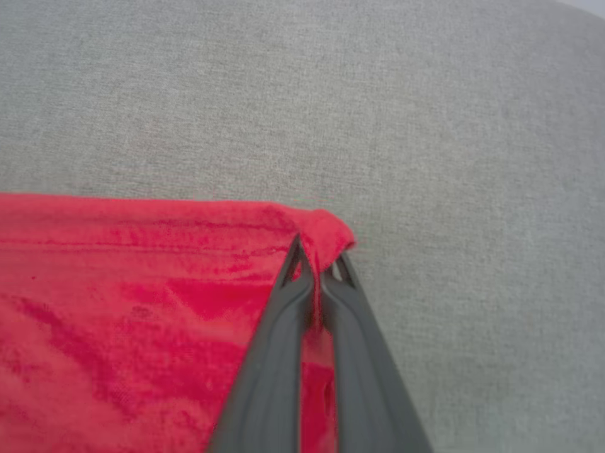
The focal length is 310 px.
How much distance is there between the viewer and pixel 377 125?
205 millimetres

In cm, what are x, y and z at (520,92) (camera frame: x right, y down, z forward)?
(16.2, -9.9, 21.8)

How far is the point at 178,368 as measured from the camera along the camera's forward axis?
165 millimetres

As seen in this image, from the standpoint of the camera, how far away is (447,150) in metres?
0.201

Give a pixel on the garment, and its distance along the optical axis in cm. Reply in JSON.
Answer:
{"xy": [100, 314], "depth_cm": 17.4}

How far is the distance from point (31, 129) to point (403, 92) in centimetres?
25.1

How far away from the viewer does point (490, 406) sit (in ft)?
0.537

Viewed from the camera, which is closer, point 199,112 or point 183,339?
point 183,339

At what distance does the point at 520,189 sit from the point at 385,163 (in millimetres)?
91

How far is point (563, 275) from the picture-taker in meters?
0.182

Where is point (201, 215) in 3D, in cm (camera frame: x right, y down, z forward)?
(-5.8, -0.6, 17.9)

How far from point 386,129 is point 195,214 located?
0.439ft

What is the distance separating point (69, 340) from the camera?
17.0 centimetres

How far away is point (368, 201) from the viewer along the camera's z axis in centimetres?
19.0

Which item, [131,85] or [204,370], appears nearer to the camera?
[204,370]

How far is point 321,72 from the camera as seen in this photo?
217 millimetres

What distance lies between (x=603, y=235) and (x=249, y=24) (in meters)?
0.289
